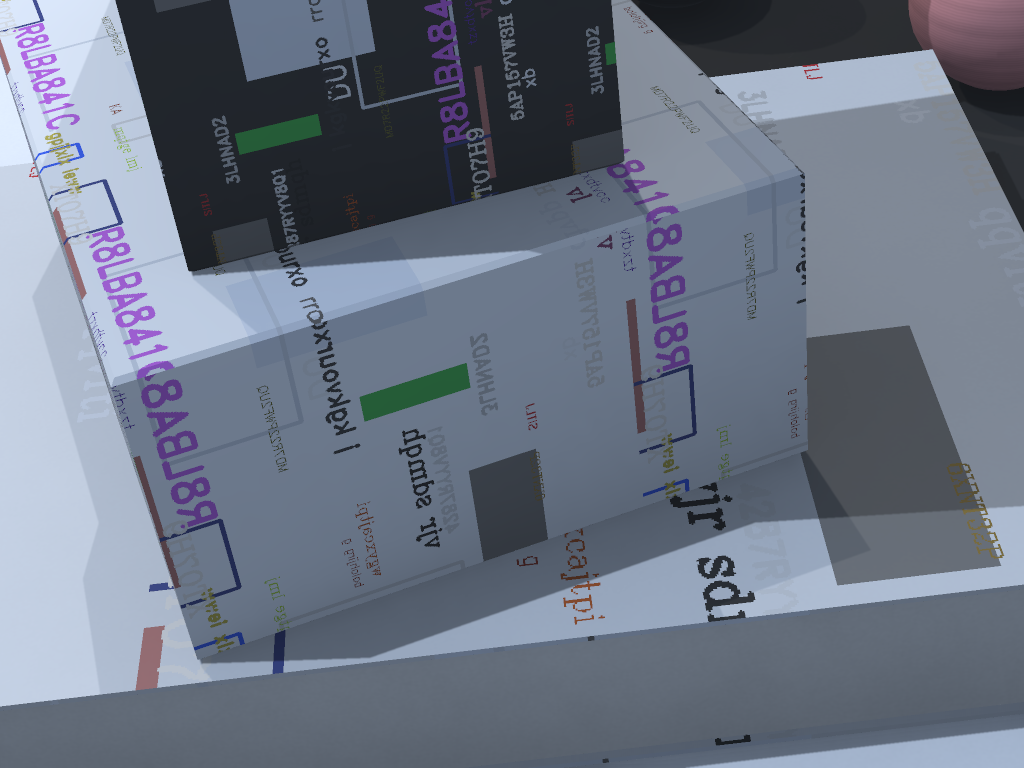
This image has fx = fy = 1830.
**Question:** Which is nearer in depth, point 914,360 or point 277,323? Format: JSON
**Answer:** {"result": "point 277,323"}

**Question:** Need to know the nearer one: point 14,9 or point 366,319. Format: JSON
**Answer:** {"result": "point 366,319"}

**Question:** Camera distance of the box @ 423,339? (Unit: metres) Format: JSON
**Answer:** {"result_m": 0.256}

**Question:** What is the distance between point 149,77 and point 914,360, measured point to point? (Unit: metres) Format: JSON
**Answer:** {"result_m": 0.142}

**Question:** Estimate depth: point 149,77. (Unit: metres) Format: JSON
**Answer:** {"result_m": 0.240}

